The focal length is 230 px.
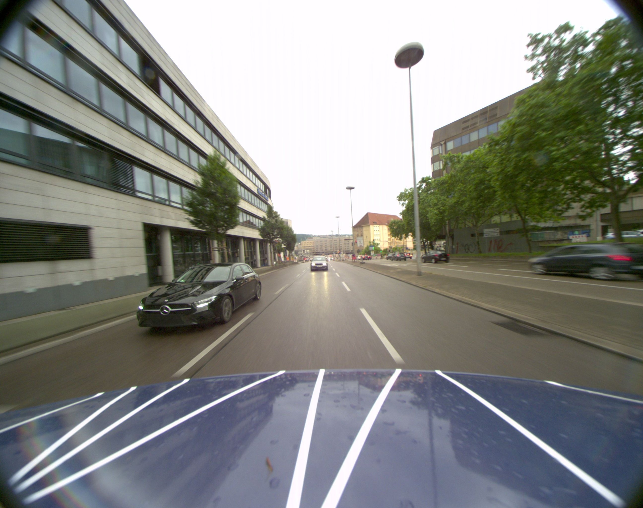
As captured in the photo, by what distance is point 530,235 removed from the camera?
100.0ft

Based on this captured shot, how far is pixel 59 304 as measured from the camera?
350 inches

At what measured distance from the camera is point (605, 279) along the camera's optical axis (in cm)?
944

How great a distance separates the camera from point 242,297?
21.3 ft

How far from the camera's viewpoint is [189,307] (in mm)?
4684

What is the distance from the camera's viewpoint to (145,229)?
49.2 ft

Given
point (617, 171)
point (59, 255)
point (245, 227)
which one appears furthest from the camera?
point (245, 227)

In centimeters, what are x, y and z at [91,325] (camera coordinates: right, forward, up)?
(-544, 532, -163)

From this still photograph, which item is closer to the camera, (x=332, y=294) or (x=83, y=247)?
(x=332, y=294)

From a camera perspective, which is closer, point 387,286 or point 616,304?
point 616,304

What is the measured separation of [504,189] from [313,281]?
19420 millimetres

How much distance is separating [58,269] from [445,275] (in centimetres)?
1781

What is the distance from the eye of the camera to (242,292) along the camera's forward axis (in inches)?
256

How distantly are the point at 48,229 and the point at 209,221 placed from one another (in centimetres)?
586

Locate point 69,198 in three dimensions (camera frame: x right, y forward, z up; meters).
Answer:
(-10.63, 9.48, 2.42)

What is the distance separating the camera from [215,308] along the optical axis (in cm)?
506

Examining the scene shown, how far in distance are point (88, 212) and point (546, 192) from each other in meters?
32.5

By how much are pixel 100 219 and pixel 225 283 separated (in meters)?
9.03

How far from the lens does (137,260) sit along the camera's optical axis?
12.7 meters

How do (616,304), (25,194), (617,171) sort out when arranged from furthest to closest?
(617,171), (25,194), (616,304)

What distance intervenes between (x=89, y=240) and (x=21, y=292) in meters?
3.10

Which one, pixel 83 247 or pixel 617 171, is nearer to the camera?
pixel 83 247

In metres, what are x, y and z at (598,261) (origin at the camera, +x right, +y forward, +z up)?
(10.72, 8.77, -0.19)
